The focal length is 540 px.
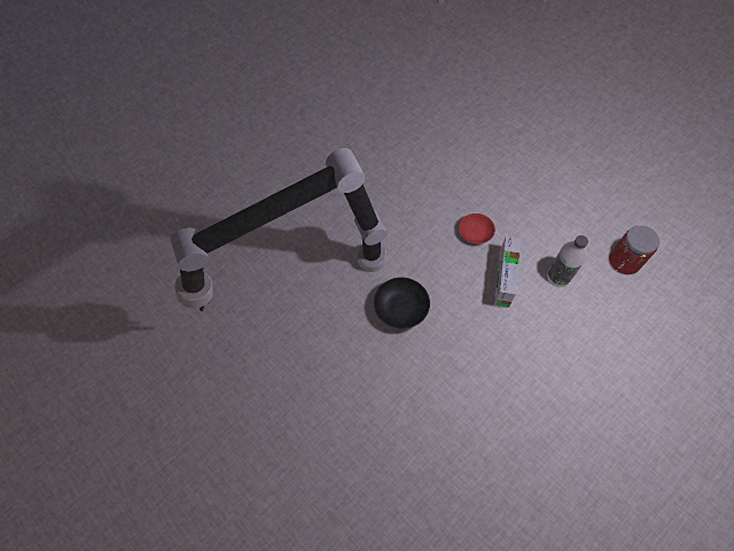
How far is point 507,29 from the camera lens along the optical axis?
6.251ft

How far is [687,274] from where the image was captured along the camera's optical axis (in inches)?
57.13

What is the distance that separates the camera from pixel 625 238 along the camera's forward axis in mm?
1380

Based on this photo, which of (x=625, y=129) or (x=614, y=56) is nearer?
(x=625, y=129)

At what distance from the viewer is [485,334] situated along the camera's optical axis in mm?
1391

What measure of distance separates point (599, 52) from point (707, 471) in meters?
1.35

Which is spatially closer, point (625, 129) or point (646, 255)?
point (646, 255)

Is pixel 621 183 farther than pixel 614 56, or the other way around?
pixel 614 56

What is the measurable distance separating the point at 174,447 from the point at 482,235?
3.180ft

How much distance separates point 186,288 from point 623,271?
3.666 ft

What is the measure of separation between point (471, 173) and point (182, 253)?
90.9 centimetres

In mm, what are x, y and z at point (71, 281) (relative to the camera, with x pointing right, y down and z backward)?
(-820, 18, -1497)

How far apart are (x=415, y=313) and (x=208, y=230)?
58.3 cm

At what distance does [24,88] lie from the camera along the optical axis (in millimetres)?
1841

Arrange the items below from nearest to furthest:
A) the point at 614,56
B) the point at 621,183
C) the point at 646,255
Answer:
the point at 646,255 → the point at 621,183 → the point at 614,56

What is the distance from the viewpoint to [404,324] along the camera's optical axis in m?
1.40

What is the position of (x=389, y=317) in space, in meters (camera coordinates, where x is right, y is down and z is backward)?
(0.059, 0.110, -1.413)

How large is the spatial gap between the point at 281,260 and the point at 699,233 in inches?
46.08

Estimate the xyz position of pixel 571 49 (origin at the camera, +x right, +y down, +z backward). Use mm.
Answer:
(703, -773, -1849)

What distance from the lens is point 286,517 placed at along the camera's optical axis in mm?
1209

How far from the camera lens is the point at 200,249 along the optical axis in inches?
43.45

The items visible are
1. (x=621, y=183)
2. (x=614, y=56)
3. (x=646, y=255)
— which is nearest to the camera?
(x=646, y=255)

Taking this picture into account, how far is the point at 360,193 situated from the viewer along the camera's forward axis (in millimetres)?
1169
